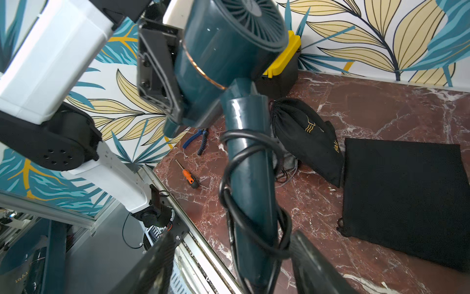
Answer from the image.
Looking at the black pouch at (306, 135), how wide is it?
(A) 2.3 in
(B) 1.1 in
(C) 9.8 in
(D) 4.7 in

D

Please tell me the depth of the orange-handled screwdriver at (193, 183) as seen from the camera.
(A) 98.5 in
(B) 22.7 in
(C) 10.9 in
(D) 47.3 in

B

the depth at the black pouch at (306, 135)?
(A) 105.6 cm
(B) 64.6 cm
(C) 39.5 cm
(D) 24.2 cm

C

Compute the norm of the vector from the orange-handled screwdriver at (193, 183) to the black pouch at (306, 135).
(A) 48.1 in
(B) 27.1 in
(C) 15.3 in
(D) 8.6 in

C

